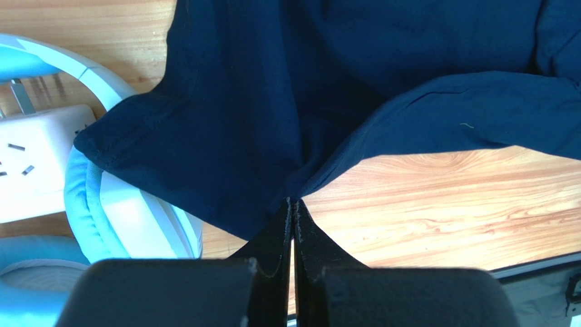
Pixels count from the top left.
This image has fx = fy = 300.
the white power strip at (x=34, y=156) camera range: 16.3 cm
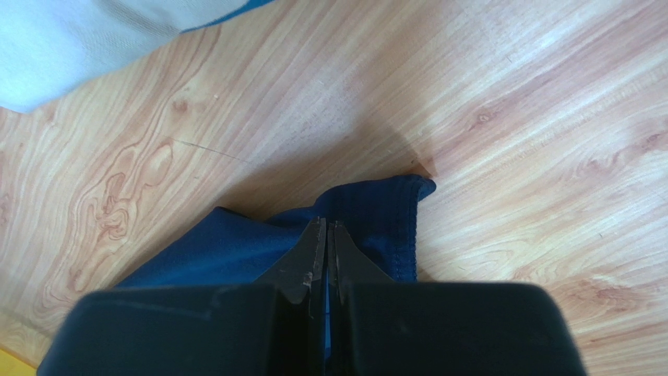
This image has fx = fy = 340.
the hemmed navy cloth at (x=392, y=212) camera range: 17.1 cm
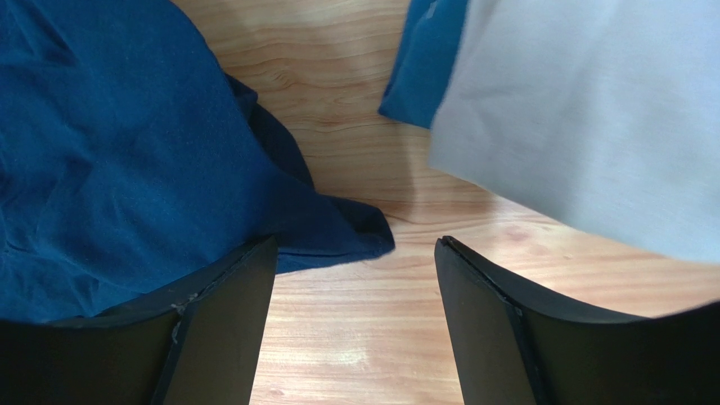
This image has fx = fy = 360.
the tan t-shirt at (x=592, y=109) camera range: 9.3 cm
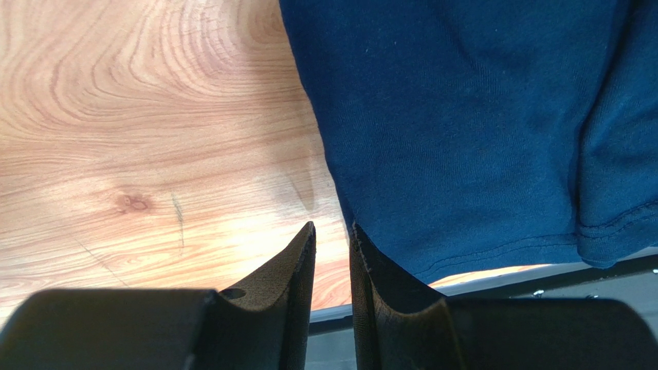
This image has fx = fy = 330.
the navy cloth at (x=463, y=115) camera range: 12.3 cm
